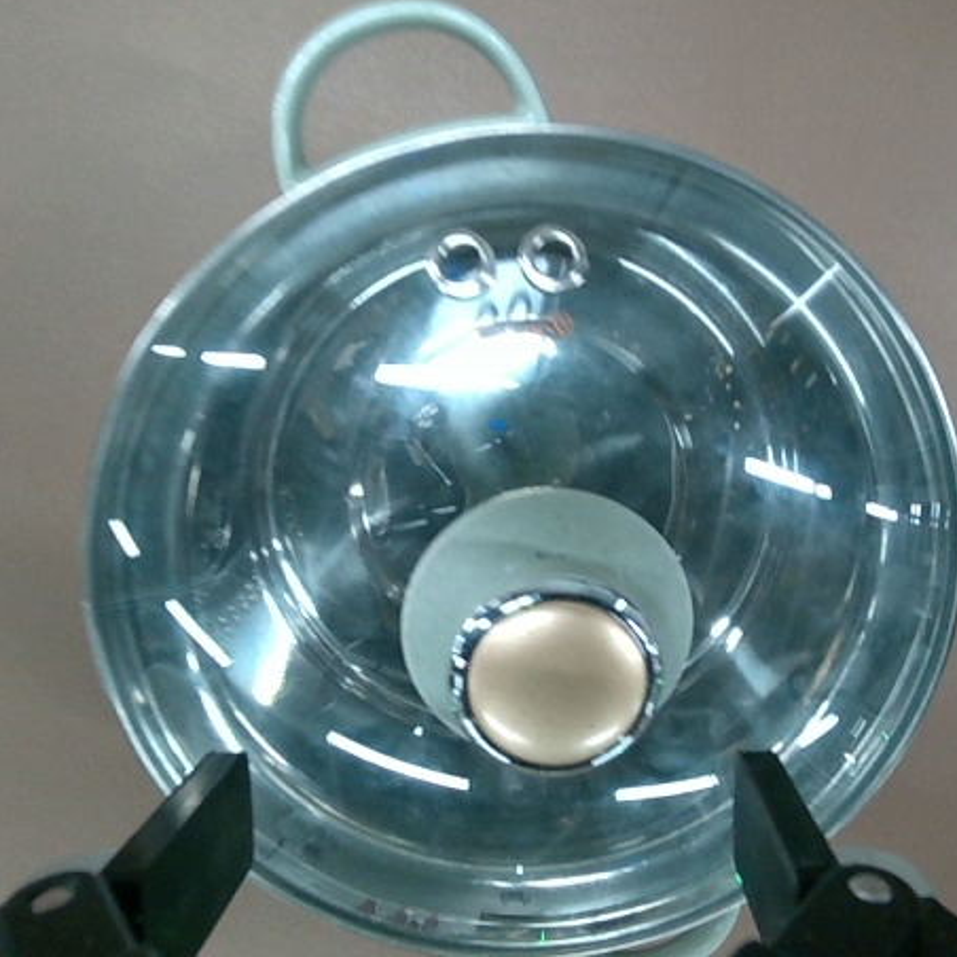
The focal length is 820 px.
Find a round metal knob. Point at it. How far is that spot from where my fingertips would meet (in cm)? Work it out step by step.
Where the fingertips would meet: pixel (495, 768), depth ≈ 16.4 cm
Round metal knob: pixel (555, 674), depth ≈ 17.4 cm
Forward = object depth - fingertip depth = 17.4 - 16.4 = 1.0 cm
Right of the fingertips ≈ 1.2 cm
Down from the fingertips ≈ -1.6 cm
Total distance = √(forward² + right² + down²) = √(1.0² + 1.2² + (-1.6)²) = 2.2 cm
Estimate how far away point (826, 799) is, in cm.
25.1
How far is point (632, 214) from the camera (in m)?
0.22
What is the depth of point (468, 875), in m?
0.26
